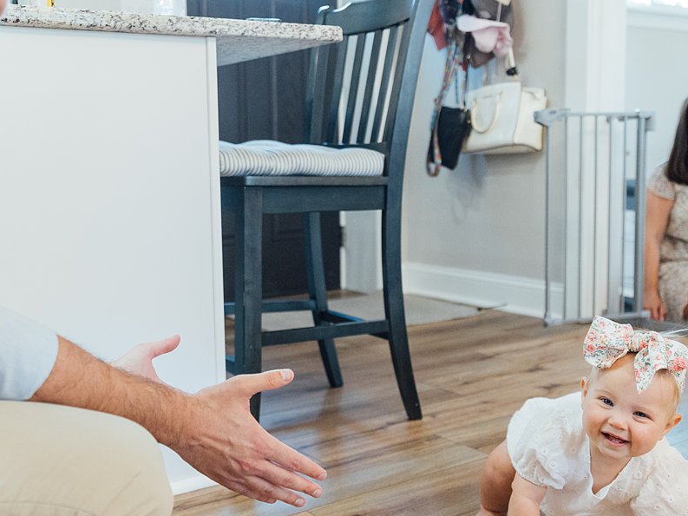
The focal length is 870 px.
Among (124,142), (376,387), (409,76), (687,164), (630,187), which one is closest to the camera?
(124,142)

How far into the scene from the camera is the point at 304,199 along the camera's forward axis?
1785mm

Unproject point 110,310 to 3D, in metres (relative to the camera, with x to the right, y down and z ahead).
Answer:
(-0.40, 0.09, 1.48)

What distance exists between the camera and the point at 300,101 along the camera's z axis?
12.2ft

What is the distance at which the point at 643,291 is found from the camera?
3095 mm

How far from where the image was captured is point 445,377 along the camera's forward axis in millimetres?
2377

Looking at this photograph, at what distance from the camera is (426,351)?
8.84ft

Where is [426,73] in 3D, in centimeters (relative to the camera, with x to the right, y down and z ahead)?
(35, -79, 374)

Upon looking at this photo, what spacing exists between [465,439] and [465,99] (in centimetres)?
190

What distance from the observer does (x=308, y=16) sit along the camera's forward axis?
3.71m

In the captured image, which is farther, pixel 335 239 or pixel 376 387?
pixel 335 239

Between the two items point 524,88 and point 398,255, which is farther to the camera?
point 524,88

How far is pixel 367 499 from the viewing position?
1544mm

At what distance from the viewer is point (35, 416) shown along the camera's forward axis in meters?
0.73

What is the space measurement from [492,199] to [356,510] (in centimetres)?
221

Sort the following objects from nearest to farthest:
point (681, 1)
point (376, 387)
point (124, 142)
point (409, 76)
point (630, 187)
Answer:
1. point (124, 142)
2. point (409, 76)
3. point (376, 387)
4. point (630, 187)
5. point (681, 1)

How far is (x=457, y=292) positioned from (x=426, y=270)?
21 cm

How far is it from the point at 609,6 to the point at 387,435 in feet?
6.31

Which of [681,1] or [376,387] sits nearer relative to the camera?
[376,387]

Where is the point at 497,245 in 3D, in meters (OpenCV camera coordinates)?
(0.60, -0.05, 3.51)

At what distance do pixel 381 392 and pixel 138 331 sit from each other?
2.88 ft

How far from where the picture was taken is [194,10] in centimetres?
339

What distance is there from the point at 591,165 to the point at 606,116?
6.9 inches
